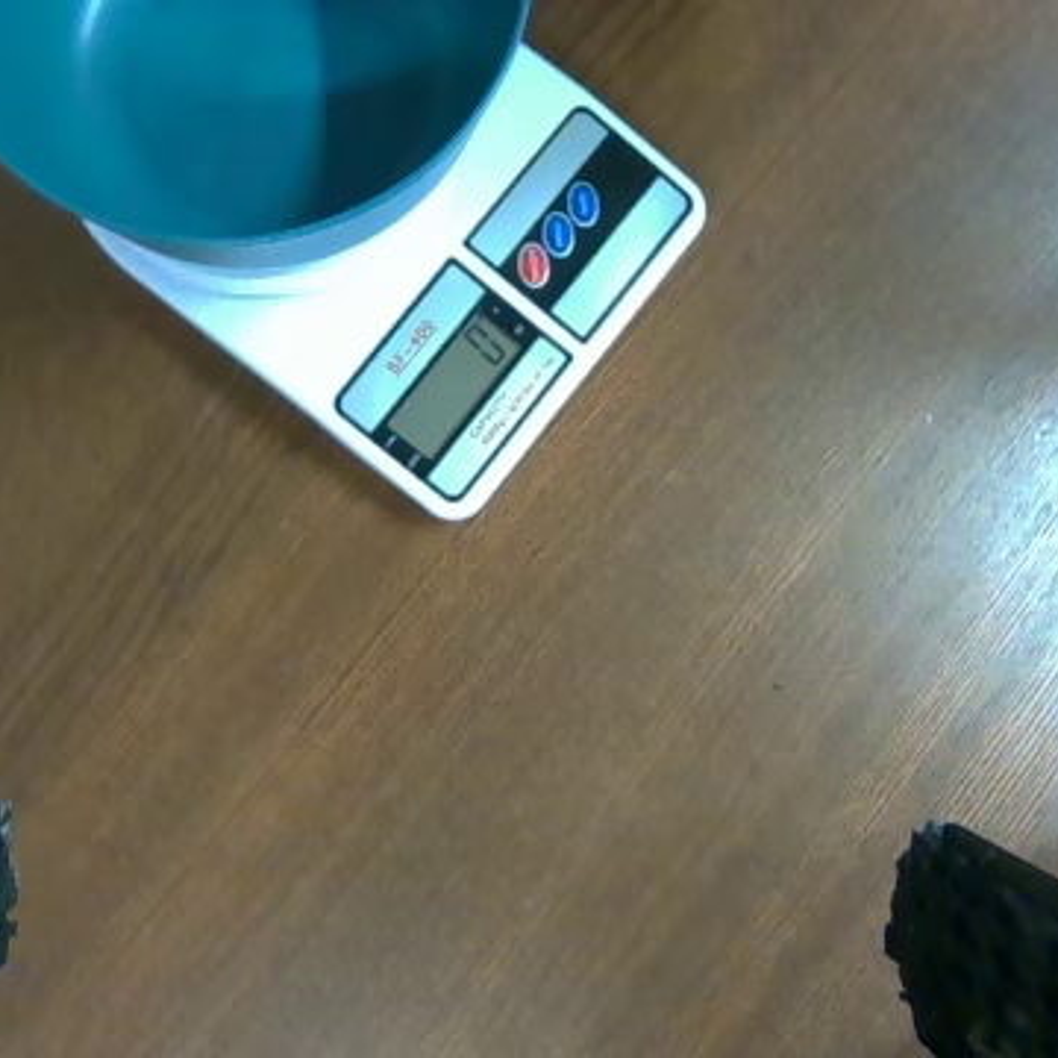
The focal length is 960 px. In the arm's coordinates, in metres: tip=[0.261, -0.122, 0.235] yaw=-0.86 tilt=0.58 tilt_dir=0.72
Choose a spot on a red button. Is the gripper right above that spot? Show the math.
Red button: pixel (536, 265)
Where the gripper would land: (469, 709)
Error right in the image ≈ 0.022 m
Error up in the image ≈ 0.155 m
Image right, in the arm's axes = (cos(yaw), sin(yaw)) = (cos(-0.86), sin(-0.86)) = (0.652, -0.758)
Image up, in the arm's axes = (-sin(yaw), cos(yaw)) = (0.758, 0.652)
Move = error right · image right + error up · image up = 0.022 · (0.652, -0.758) + 0.155 · (0.758, 0.652) = (0.132, 0.084) m
Goal = tip + move = (0.261, -0.122) + (0.132, 0.084) = (0.393, -0.038) m
Distance to move = √(0.132² + 0.084²) = 0.156 m
Lined up (within 0.02 m)? 0.156 ≥ 0.02, so no
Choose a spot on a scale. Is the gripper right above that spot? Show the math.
Scale: pixel (430, 339)
Where the gripper would land: (469, 709)
Error right in the image ≈ -0.014 m
Error up in the image ≈ 0.128 m
Image right, in the arm's axes = (cos(yaw), sin(yaw)) = (cos(-0.86), sin(-0.86)) = (0.652, -0.758)
Image up, in the arm's axes = (-sin(yaw), cos(yaw)) = (0.758, 0.652)
Move = error right · image right + error up · image up = -0.014 · (0.652, -0.758) + 0.128 · (0.758, 0.652) = (0.088, 0.094) m
Goal = tip + move = (0.261, -0.122) + (0.088, 0.094) = (0.349, -0.028) m
Distance to move = √(0.088² + 0.094²) = 0.129 m
Lined up (within 0.02 m)? 0.129 ≥ 0.02, so no
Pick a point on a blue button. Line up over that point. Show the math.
Blue button: pixel (580, 195)
Where the gripper would land: (469, 709)
Error right in the image ≈ 0.038 m
Error up in the image ≈ 0.181 m
Image right, in the arm's axes = (cos(yaw), sin(yaw)) = (cos(-0.86), sin(-0.86)) = (0.652, -0.758)
Image up, in the arm's axes = (-sin(yaw), cos(yaw)) = (0.758, 0.652)
Move = error right · image right + error up · image up = 0.038 · (0.652, -0.758) + 0.181 · (0.758, 0.652) = (0.162, 0.089) m
Goal = tip + move = (0.261, -0.122) + (0.162, 0.089) = (0.423, -0.033) m
Distance to move = √(0.162² + 0.089²) = 0.185 m
Lined up to begin with (within 0.02 m)? 0.185 ≥ 0.02, so no
